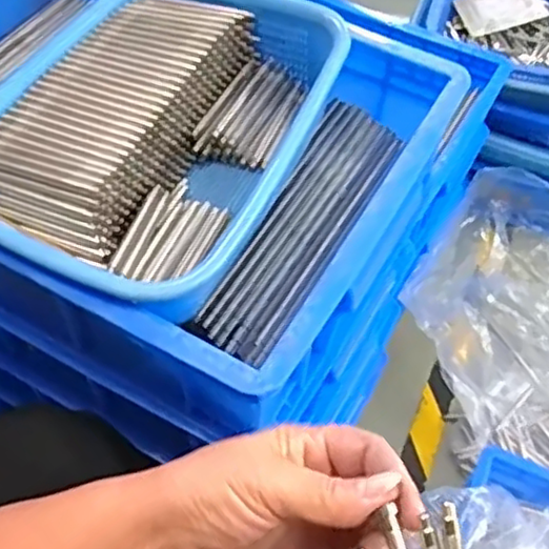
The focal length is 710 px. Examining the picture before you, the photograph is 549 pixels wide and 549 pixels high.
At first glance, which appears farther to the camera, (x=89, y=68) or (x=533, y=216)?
(x=533, y=216)

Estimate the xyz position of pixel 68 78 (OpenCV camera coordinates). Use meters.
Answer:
(-0.147, -0.140, 0.506)

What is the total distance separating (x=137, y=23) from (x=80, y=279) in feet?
0.830

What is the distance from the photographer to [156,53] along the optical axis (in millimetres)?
531

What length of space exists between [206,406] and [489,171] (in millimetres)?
681

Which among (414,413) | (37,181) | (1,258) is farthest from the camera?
(414,413)

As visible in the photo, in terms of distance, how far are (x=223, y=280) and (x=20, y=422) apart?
0.506 feet

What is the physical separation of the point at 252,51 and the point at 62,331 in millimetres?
264

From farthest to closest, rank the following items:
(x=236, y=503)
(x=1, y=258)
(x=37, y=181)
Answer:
(x=37, y=181) → (x=1, y=258) → (x=236, y=503)

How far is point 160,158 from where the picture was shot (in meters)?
0.503

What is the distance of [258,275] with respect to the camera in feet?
1.585

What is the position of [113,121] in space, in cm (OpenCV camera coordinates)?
(-11.1, -10.5, 48.6)

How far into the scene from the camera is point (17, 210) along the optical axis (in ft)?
1.460

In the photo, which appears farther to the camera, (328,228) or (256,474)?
(328,228)

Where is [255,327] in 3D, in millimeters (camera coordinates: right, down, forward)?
(-13, 35, 462)

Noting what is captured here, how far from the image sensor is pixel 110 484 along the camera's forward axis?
1.074ft

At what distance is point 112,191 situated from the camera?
0.456 meters

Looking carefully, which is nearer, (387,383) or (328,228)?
(328,228)

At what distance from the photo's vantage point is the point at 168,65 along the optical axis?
0.521 m

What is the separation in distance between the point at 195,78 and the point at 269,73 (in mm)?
69

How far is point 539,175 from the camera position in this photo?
102.1 centimetres

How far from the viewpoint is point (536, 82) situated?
90.0 cm

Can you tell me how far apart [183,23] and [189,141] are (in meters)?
0.097
